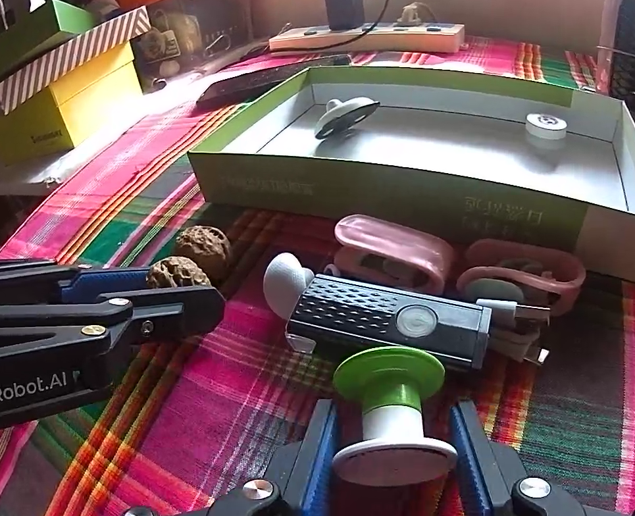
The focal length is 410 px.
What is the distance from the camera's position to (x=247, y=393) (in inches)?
5.54

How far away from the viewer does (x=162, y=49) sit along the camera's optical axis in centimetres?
57.5

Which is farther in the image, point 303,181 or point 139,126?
point 139,126

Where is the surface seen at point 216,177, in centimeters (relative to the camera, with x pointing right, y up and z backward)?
(-5.7, 4.5, -21.9)

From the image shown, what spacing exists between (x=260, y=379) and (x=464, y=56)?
0.423 meters

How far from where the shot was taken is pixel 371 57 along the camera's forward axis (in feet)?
1.425

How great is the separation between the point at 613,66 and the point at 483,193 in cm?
21.4

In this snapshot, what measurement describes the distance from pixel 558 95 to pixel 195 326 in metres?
0.260

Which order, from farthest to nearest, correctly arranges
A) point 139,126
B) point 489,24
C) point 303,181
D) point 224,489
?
point 489,24, point 139,126, point 303,181, point 224,489

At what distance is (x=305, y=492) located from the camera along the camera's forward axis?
2.94 inches

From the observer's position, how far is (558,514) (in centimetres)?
5.6

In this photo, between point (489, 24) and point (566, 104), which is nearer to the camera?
point (566, 104)

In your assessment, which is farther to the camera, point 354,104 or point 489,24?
point 489,24

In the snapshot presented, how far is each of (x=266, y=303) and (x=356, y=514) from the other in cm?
9.5

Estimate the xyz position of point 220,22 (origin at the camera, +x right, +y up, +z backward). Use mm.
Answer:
(-177, 397, -588)

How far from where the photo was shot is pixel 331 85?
1.003ft

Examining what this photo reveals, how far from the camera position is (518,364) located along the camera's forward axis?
0.126 metres

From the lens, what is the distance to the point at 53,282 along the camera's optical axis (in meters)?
0.149

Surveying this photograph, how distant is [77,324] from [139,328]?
23mm

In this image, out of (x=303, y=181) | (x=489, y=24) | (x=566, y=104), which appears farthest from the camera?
(x=489, y=24)

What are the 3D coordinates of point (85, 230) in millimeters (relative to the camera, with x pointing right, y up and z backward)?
(-173, 25, -264)

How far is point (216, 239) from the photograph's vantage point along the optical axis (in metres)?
0.177

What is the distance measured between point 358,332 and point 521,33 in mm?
584
